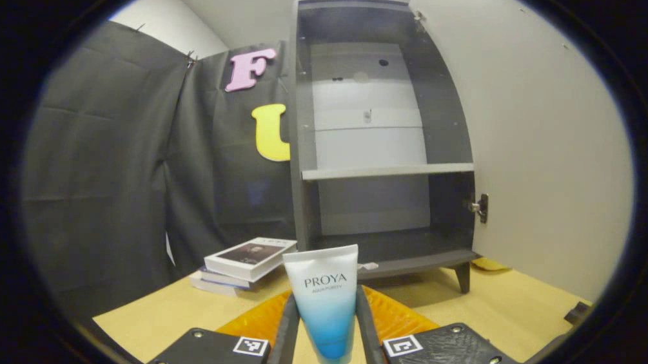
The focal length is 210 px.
> Calculate the distance from the dark grey cabinet at pixel (x=378, y=148) to the white-and-blue cosmetic tube at pixel (x=325, y=306).
a) 2828 millimeters
b) 575 millimeters
c) 1663 millimeters
d) 978 millimeters
b
> How far is the dark grey cabinet at pixel (x=378, y=148) from where the picture was taken?
a) 1197 millimeters
b) 622 millimeters
b
> Depth of the white-and-blue cosmetic tube at pixel (x=325, y=306) from the viewer?
a) 673 millimeters
b) 375 millimeters
c) 117 millimeters
d) 209 millimeters
c
> Let me know the depth of the surface at (x=383, y=290).
a) 444 millimeters
b) 704 millimeters
a
> For this image, determine the depth of the surface at (x=367, y=85).
a) 635 millimeters
b) 374 millimeters
c) 220 millimeters
a
> Estimate, in the real 3D scene, the distance from the surface at (x=469, y=220) to the surface at (x=368, y=224).
a) 305 millimeters
b) 144 millimeters
a
> What is the depth value of the surface at (x=368, y=224)?
a) 860 millimeters
b) 1236 millimeters
c) 598 millimeters
d) 1777 millimeters
c
